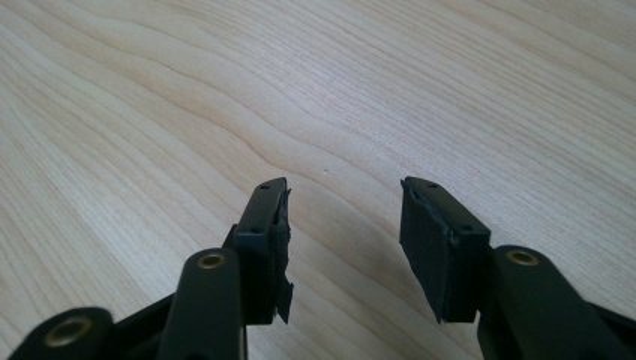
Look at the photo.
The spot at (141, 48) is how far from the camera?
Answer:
0.160m.
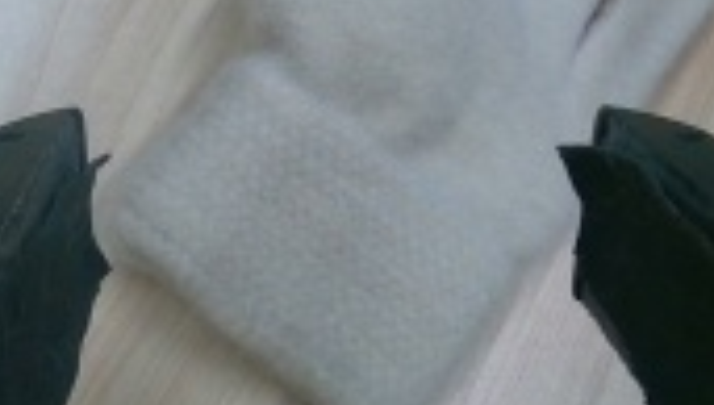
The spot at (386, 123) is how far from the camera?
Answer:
0.189m.
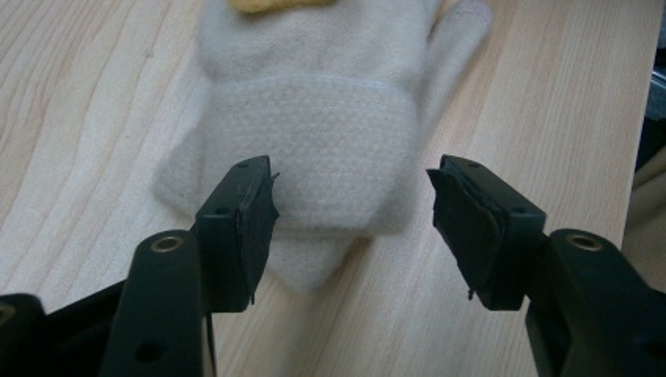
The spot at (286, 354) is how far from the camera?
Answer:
0.129m.
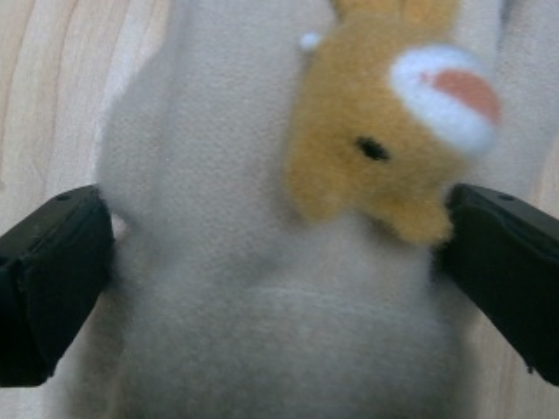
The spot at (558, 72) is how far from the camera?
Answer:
0.098m.
